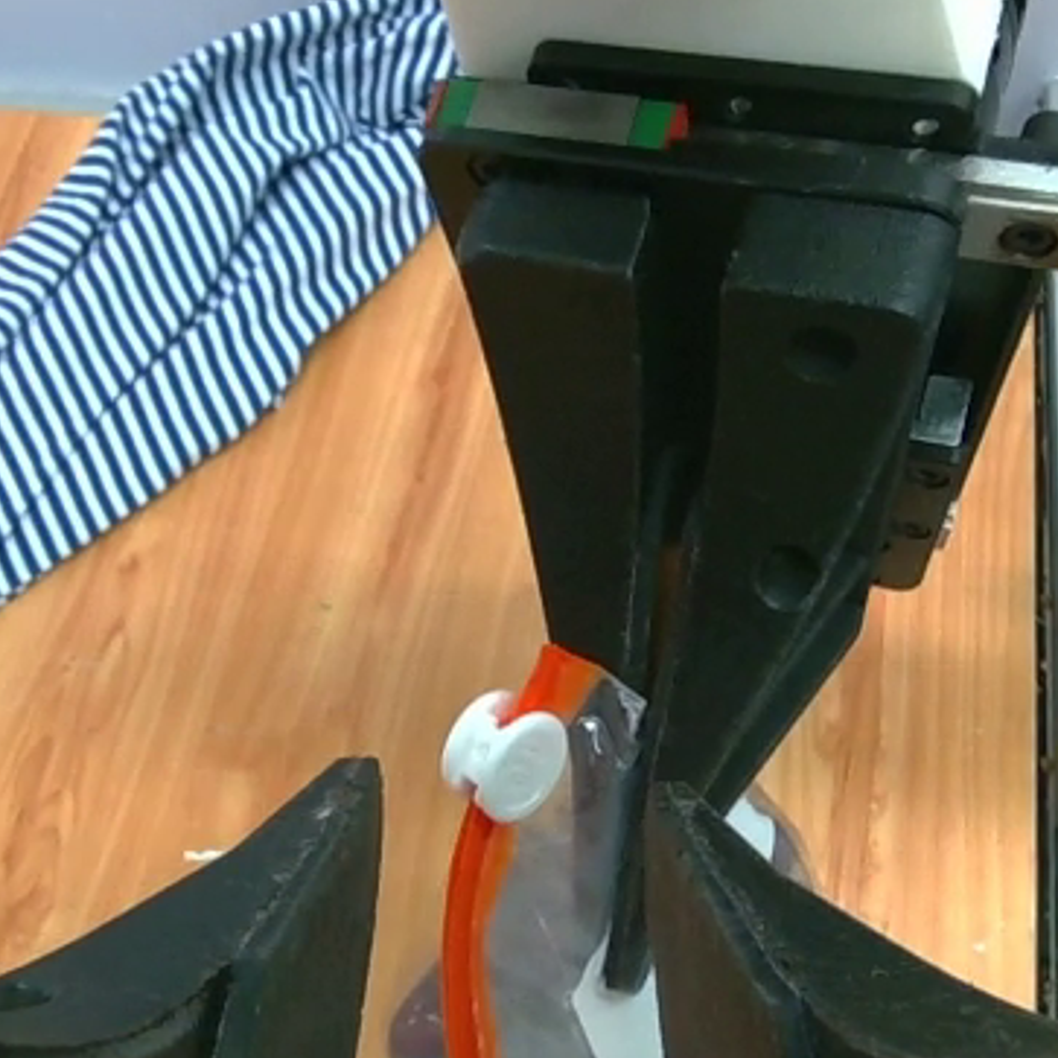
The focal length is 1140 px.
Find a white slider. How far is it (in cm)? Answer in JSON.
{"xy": [505, 765], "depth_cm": 14.5}
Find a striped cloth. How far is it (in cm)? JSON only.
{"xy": [240, 202], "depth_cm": 52.9}
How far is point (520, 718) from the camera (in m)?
0.15
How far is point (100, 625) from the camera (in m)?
0.47
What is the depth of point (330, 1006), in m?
0.11
